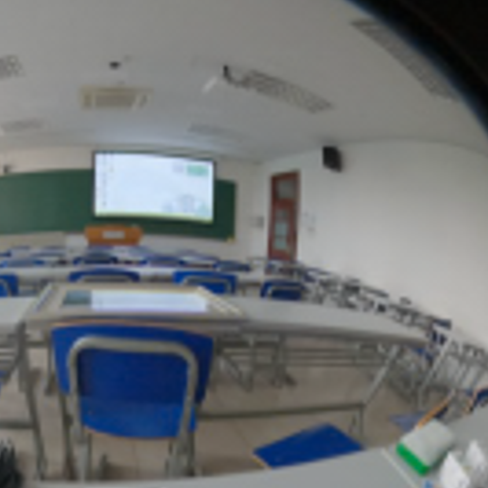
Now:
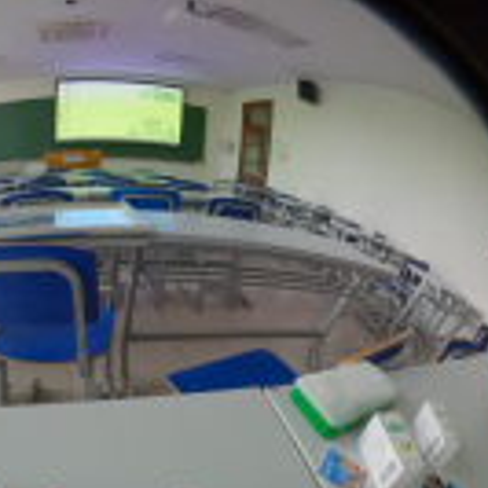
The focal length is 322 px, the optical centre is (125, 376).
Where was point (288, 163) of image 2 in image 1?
[315, 236]
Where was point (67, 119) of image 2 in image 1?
[105, 193]
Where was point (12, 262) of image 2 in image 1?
[135, 341]
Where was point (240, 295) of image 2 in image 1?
[285, 373]
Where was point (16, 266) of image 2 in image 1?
[138, 345]
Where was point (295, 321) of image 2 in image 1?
[335, 394]
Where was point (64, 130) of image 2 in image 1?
[102, 204]
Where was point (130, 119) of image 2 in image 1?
[165, 195]
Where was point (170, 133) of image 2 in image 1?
[203, 210]
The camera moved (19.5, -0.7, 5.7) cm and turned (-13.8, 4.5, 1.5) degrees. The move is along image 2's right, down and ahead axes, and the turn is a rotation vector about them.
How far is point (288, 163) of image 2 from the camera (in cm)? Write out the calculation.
Same point in image 1: (315, 236)
Lens distortion: too large to triangulate
Estimated depth ~ 392.3 cm
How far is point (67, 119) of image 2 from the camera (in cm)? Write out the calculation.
Same point in image 1: (105, 193)
Lens distortion: too large to triangulate
Estimated depth ~ 456.9 cm
